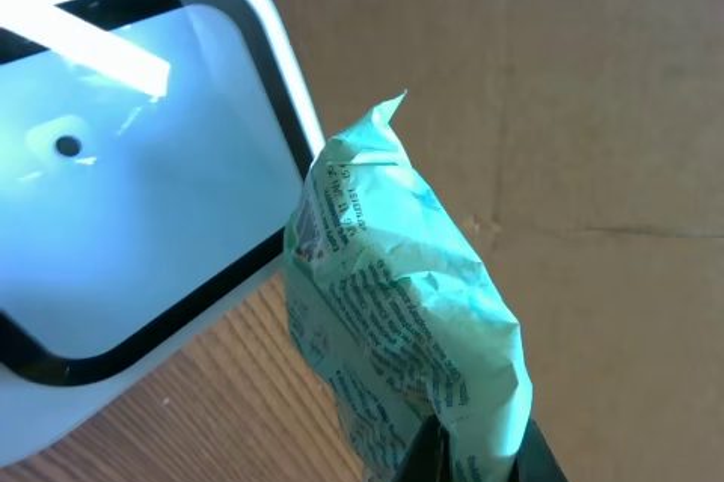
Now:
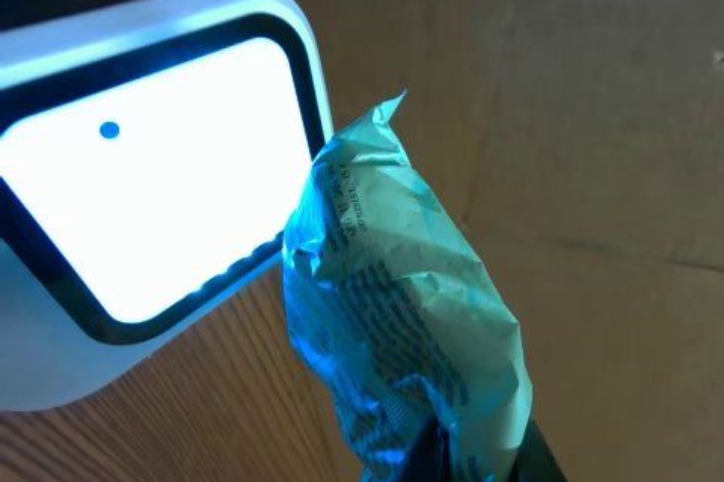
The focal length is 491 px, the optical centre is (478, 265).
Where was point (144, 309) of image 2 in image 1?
[103, 343]
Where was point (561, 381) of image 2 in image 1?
[627, 393]
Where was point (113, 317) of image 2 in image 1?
[64, 356]
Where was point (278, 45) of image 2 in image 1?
[232, 24]
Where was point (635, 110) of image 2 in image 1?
[672, 61]
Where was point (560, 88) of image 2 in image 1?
[579, 49]
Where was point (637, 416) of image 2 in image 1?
[721, 426]
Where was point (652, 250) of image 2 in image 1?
[714, 228]
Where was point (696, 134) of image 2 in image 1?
out of view
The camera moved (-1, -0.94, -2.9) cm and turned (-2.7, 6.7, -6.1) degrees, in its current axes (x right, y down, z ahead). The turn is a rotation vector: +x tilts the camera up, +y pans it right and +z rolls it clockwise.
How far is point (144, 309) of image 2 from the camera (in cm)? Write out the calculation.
Match in image 1: (103, 343)
Lens distortion: small
Without the rotation = (103, 343) rotated by (2.7, -6.7, 6.1) degrees = (-1, 279)
Shift in x = -1 - 144 = -145 px
Pixels from centre = -1 - 478 = -479 px
Depth = (focal length × move right - pixels from centre × move ahead) / shift = (491 × (-1) - (-479) × (-2.9)) / (-145) = (-491 - 1389.1) / (-145) = -1880.1 / (-145) = 13.0 cm
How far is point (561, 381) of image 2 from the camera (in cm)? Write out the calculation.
Match in image 1: (627, 393)
Lens distortion: small
Without the rotation = (627, 393) rotated by (2.7, -6.7, 6.1) degrees = (552, 377)
Shift in x = 552 - 561 = -9 px, too small to triangulate
Estimated depth ≈ 34.3 cm
